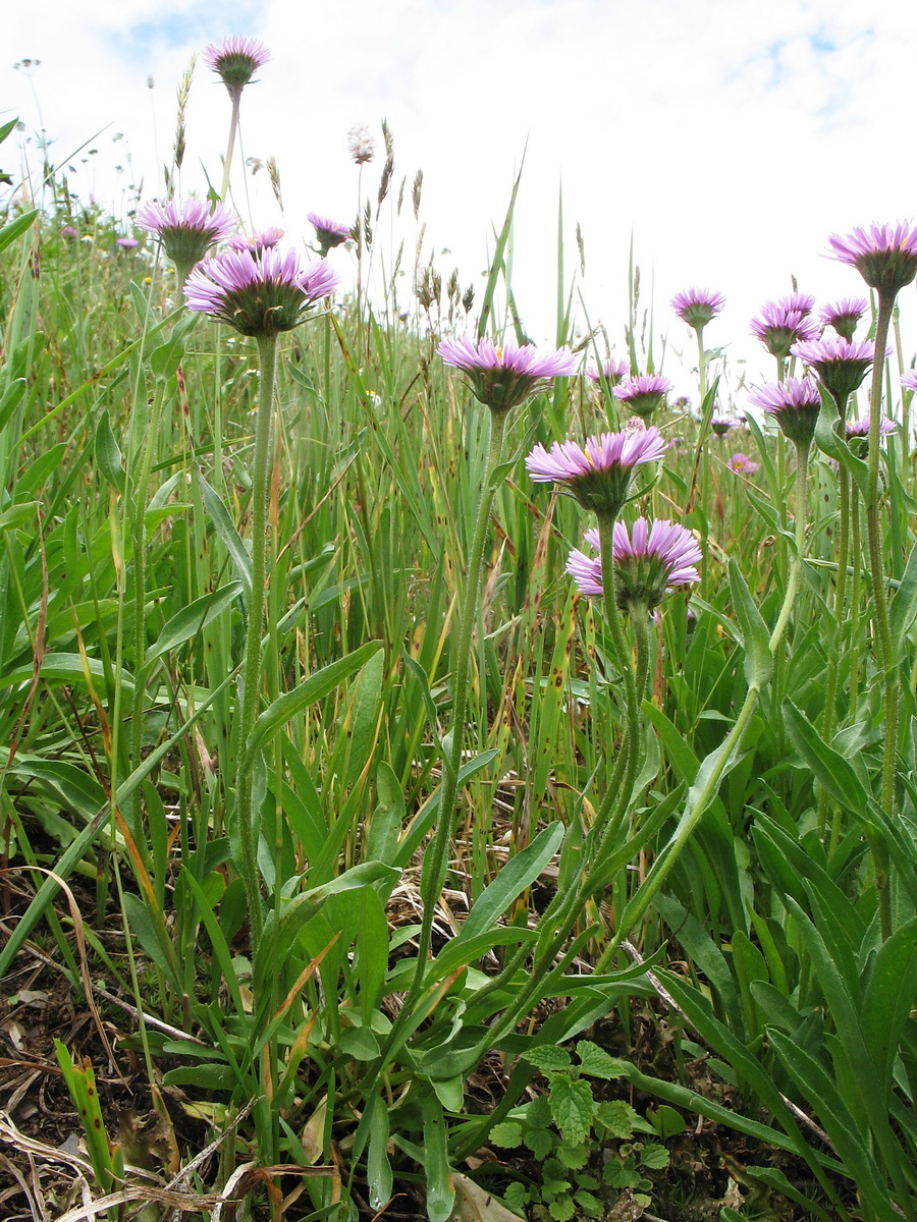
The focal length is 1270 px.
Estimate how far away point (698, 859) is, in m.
0.382
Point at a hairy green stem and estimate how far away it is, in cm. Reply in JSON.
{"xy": [880, 593], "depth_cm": 33.9}
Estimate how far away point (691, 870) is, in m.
0.387
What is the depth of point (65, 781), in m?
0.372
